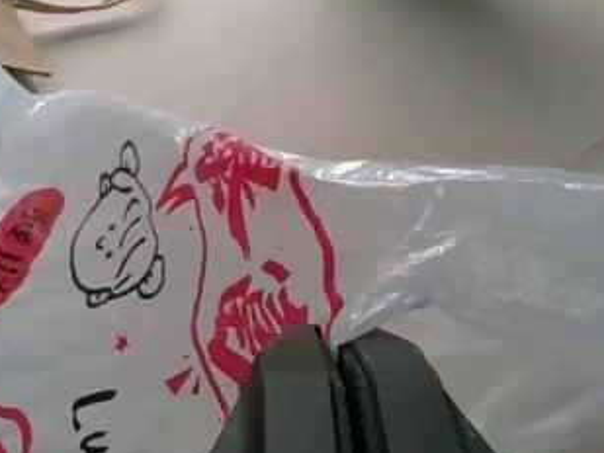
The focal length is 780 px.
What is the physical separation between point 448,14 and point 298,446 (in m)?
0.42

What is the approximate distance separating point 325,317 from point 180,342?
0.101 ft

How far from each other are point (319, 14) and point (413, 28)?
0.176 ft

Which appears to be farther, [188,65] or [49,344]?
[188,65]

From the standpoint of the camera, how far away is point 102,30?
36.3cm

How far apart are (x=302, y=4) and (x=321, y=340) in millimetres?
359

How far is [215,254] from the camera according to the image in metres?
0.14

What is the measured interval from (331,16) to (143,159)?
28.9 cm

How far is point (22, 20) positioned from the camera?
348mm

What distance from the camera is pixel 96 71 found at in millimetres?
341

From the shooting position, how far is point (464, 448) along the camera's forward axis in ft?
0.23

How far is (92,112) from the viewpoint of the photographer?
0.553ft

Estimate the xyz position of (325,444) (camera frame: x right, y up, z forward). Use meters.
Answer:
(0.002, -0.020, 0.069)

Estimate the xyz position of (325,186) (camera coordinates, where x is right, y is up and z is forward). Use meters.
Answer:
(0.004, 0.007, 0.133)

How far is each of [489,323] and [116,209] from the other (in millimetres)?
78

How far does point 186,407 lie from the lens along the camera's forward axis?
125 mm

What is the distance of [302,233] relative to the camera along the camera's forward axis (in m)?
0.13

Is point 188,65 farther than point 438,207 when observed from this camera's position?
Yes

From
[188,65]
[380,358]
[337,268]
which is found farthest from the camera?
[188,65]

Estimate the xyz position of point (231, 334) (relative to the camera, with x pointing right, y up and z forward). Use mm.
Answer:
(-12, -18, 127)

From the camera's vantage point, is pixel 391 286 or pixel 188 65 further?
pixel 188 65

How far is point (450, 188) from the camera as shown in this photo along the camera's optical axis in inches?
4.93

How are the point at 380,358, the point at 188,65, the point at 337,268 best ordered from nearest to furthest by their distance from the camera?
the point at 380,358 → the point at 337,268 → the point at 188,65
